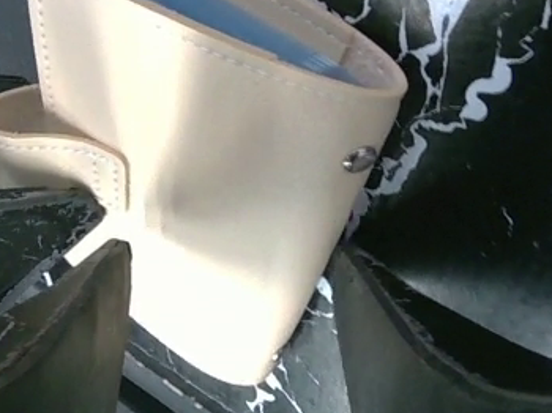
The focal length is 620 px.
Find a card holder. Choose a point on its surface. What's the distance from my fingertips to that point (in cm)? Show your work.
Where the fingertips would meet: at (233, 259), depth ≈ 14.9 cm
Card holder: at (226, 156), depth ≈ 12.9 cm
Ahead = object depth − fingertip depth = 12.9 − 14.9 = -2.0 cm
Right of the fingertips ≈ -0.1 cm
Down from the fingertips ≈ -2.4 cm
Straight-line distance = √(ahead² + right² + down²) = √((-2.0)² + (-0.1)² + (-2.4)²) = 3.1 cm
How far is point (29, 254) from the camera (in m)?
0.153
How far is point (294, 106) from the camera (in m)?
0.114
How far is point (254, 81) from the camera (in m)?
0.115
